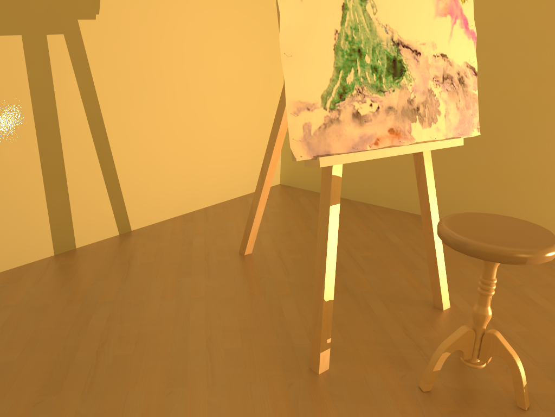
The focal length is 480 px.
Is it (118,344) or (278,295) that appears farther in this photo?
(278,295)

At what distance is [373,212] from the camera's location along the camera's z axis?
3.40m

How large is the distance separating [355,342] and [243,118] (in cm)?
210

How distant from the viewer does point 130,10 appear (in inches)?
101

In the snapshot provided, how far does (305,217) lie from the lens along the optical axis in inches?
127

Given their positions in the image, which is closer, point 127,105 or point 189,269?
point 189,269

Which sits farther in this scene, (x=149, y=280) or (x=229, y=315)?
(x=149, y=280)

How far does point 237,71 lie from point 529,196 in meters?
2.05

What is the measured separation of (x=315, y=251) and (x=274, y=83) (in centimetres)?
159

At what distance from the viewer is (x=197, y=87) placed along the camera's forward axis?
3069mm

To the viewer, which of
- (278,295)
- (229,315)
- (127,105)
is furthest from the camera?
(127,105)

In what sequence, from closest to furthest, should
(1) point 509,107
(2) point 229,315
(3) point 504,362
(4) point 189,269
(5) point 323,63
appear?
1. (5) point 323,63
2. (3) point 504,362
3. (2) point 229,315
4. (4) point 189,269
5. (1) point 509,107

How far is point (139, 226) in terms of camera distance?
9.59ft

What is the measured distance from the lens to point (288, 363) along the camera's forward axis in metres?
1.69

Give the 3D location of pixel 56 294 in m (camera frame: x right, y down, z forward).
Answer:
(-0.97, 0.38, 2.11)

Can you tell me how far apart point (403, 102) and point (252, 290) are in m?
1.06

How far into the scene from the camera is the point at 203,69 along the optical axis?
3.08 meters

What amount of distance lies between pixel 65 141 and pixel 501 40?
2.50 m

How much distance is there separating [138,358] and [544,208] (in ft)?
8.11

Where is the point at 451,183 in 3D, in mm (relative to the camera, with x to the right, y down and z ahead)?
(1156, -167, 3188)

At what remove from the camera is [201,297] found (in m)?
2.13

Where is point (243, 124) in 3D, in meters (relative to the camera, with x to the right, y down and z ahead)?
(-0.25, -0.61, 3.50)

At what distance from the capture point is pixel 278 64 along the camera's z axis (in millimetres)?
3692
